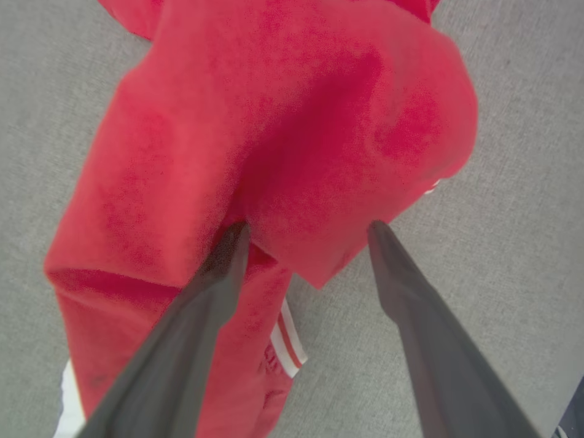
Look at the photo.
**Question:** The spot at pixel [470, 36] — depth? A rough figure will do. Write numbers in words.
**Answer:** one hundred fifty-one millimetres

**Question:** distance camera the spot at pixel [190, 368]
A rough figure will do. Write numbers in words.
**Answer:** sixty-five millimetres

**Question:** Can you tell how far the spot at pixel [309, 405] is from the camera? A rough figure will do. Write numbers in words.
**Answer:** one hundred seventy-one millimetres

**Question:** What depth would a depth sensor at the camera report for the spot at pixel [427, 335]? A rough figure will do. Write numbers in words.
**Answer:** sixty-five millimetres

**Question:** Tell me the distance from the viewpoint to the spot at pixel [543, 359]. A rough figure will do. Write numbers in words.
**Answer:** one hundred sixty-six millimetres

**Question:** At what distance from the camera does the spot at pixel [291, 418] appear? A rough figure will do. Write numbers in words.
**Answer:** one hundred seventy-three millimetres

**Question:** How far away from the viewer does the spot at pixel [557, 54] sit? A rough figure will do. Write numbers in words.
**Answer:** one hundred forty-nine millimetres

